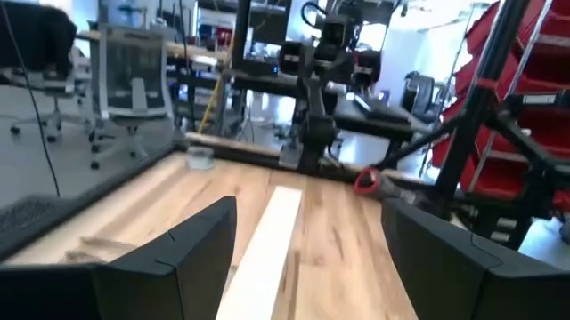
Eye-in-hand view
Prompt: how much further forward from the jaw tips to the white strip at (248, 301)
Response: 14.0cm

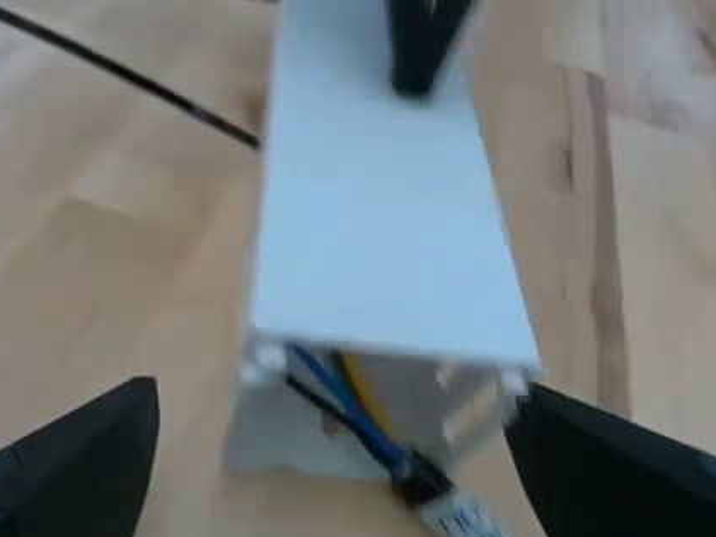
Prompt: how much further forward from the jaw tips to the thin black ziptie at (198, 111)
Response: 11.9cm

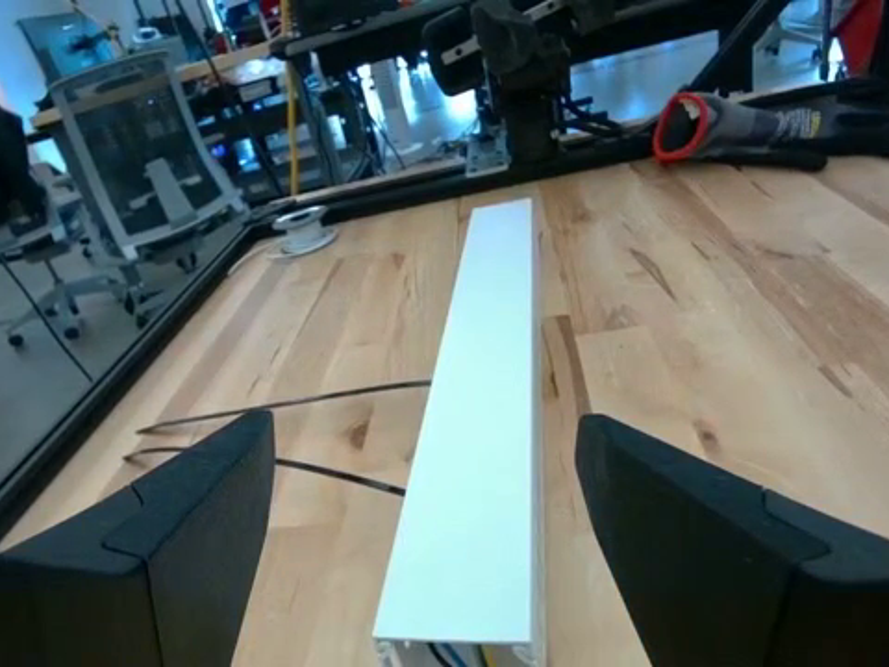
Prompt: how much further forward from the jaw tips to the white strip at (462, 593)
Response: 6.6cm

